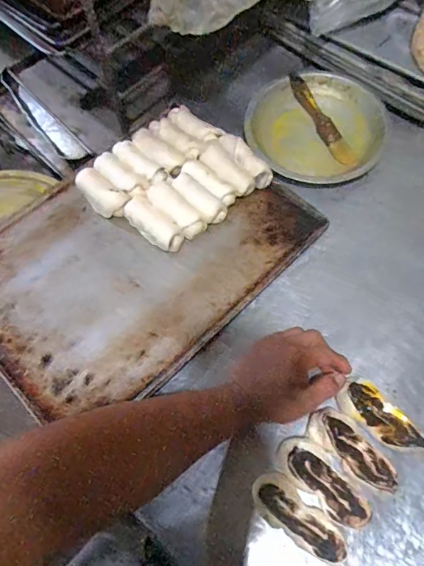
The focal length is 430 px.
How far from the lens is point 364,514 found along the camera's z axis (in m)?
0.440

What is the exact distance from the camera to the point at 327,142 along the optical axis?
2.154 ft

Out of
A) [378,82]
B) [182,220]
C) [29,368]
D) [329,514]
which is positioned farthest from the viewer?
[378,82]

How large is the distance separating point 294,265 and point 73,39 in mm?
410

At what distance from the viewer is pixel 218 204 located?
23.50 inches

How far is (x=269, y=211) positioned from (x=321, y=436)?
1.018 feet

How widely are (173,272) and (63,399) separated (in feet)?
0.687

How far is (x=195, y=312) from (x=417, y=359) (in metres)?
0.283

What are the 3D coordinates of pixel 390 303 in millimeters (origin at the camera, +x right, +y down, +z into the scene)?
(233, 26, 559)

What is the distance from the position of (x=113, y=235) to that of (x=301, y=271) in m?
0.267

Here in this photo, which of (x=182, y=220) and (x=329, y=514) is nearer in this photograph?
(x=329, y=514)

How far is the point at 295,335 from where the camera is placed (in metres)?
0.505

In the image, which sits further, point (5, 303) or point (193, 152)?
point (193, 152)

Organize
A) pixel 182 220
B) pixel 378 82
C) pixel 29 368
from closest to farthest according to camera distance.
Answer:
1. pixel 29 368
2. pixel 182 220
3. pixel 378 82

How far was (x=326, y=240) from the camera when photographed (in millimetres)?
594

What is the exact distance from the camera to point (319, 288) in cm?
56.9

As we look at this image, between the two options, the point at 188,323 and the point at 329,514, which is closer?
the point at 329,514

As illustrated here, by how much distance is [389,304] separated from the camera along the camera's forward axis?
558mm

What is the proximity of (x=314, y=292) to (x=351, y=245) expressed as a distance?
0.086 meters

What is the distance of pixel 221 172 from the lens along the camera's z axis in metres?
0.612

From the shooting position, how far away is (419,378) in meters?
0.525

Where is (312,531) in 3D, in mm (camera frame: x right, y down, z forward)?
(103, 254, 438)

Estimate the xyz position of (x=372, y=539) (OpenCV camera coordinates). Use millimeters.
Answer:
(169, 270, 452)
